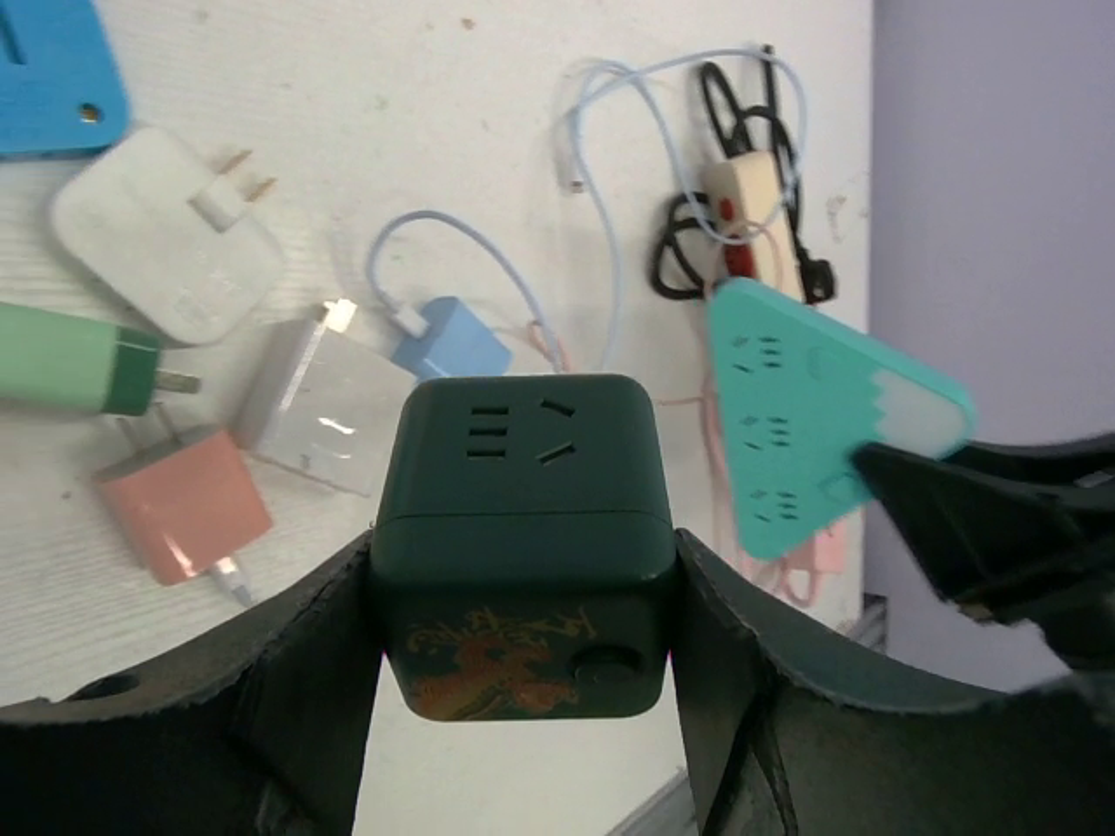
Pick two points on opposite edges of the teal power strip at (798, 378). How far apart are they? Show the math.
Actual span: about 12.4 cm
Edge pixels: (739, 281), (869, 493)
Span in the image = sqrt((869 - 739)^2 + (493 - 281)^2) = 249 px
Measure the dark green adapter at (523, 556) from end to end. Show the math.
Actual span: about 7.0 cm
Edge pixels: (520, 376), (527, 717)
Span in the image = sqrt((527 - 520)^2 + (717 - 376)^2) = 341 px
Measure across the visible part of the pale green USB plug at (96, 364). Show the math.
Actual span: about 2.6 cm
Edge pixels: (89, 410), (103, 323)
Span in the image = sqrt((103 - 89)^2 + (410 - 323)^2) = 88 px
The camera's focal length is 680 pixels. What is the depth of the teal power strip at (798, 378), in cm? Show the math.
Depth = focal length * actual span / span in the image = 680 * 12.4 / 249 = 33.9 cm
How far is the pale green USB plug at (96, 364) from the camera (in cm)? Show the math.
Depth = focal length * actual span / span in the image = 680 * 2.6 / 88 = 20.1 cm
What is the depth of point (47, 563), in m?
0.223
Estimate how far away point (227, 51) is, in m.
0.252
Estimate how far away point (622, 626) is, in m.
0.116
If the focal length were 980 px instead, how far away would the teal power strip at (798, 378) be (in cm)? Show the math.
Depth = focal length * actual span / span in the image = 980 * 12.4 / 249 = 48.8 cm
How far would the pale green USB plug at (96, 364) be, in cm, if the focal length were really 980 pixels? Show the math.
Depth = focal length * actual span / span in the image = 980 * 2.6 / 88 = 29.0 cm
